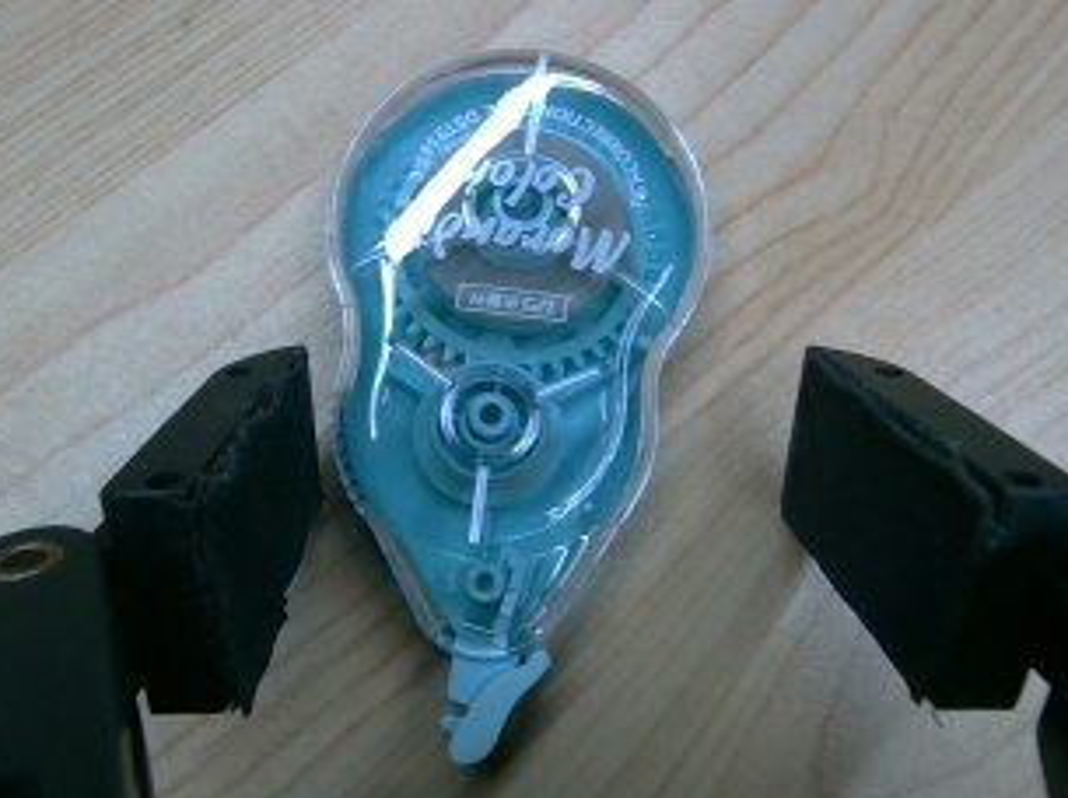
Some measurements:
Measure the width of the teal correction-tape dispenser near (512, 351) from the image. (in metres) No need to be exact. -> Close to 0.04m.
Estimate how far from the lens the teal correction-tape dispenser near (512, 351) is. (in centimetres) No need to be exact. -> It's about 10cm away.
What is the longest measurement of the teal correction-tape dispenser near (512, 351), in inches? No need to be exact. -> 3in.
